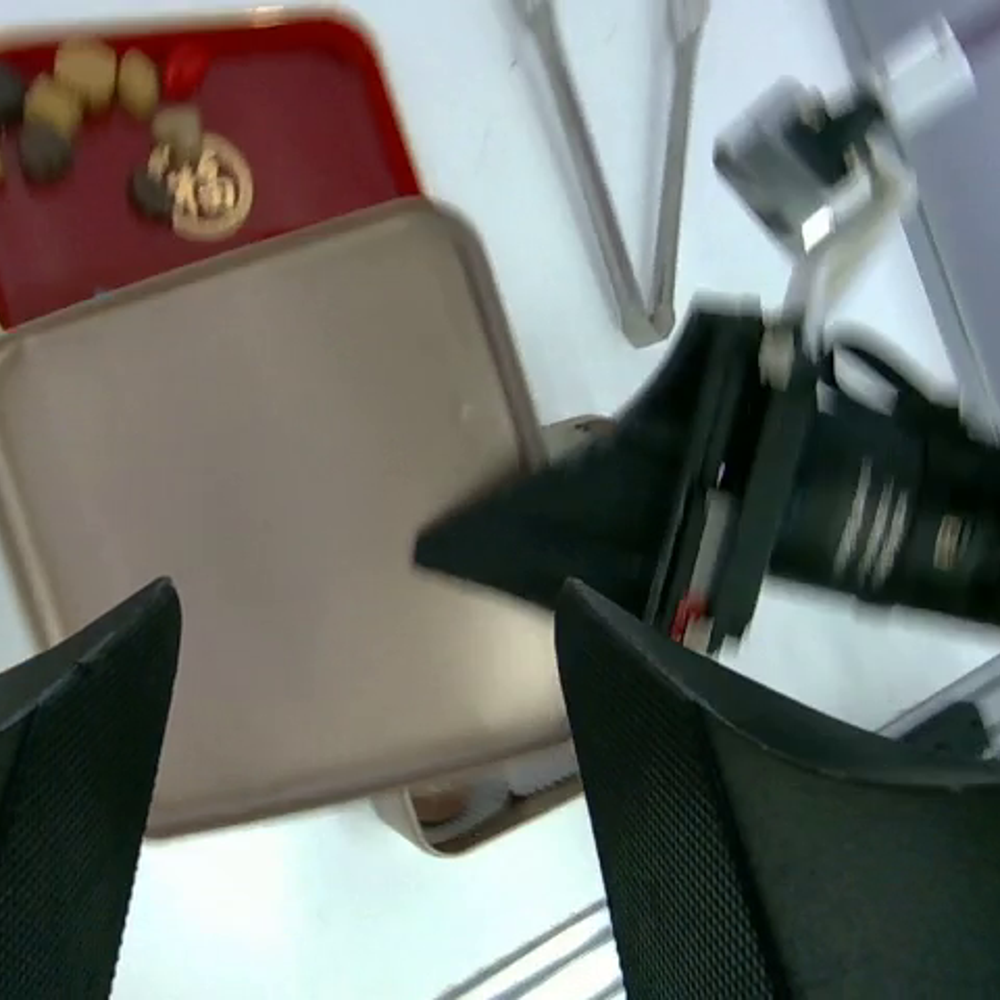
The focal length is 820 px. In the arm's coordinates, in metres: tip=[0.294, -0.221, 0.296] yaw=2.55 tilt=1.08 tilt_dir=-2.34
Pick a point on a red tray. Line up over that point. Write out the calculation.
Red tray: pixel (303, 126)
Where the gripper would land: (235, 623)
Offset right in the picture: about 0.049 m
Offset up in the picture: about 0.285 m
Picture right, in the arm's axes = (cos(yaw), sin(yaw)) = (cos(2.55), sin(2.55)) = (-0.830, 0.558)
Picture up, in the arm's axes = (-sin(yaw), cos(yaw)) = (-0.558, -0.830)
Move = offset right * picture right + offset up * picture up = 0.049 * (-0.830, 0.558) + 0.285 * (-0.558, -0.830) = (-0.200, -0.209) m
New position = tip + move = (0.294, -0.221) + (-0.200, -0.209) = (0.094, -0.430) m
Distance to move = sqrt((-0.200)^2 + (-0.209)^2) = 0.289 m
Lined up before moving (within 0.02 m)? 0.289 >= 0.02, so no
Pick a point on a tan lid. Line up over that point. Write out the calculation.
Tan lid: pixel (261, 503)
Where the gripper would land: (235, 623)
Offset right in the picture: about 0.006 m
Offset up in the picture: about 0.041 m
Picture right, in the arm's axes = (cos(yaw), sin(yaw)) = (cos(2.55), sin(2.55)) = (-0.830, 0.558)
Picture up, in the arm's axes = (-sin(yaw), cos(yaw)) = (-0.558, -0.830)
Move = offset right * picture right + offset up * picture up = 0.006 * (-0.830, 0.558) + 0.041 * (-0.558, -0.830) = (-0.028, -0.031) m
New position = tip + move = (0.294, -0.221) + (-0.028, -0.031) = (0.266, -0.252) m
Distance to move = sqrt((-0.028)^2 + (-0.031)^2) = 0.042 m
Lined up before moving (within 0.02 m)? 0.042 >= 0.02, so no
